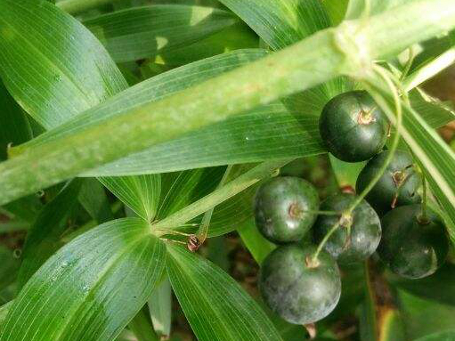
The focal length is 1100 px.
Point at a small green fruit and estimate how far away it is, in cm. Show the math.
Pixel: (300, 283)
Endpoints: (264, 258), (336, 306)
Size in the image = sqrt((336 - 264)**2 + (306 - 258)**2) = 87 px
Real size ~ 1.2 cm
Depth = focal length * real size / size in the image = 1100 * 1.2 / 87 = 15.2 cm
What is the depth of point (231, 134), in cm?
15.8
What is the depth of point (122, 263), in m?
0.174
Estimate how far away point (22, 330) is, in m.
0.169
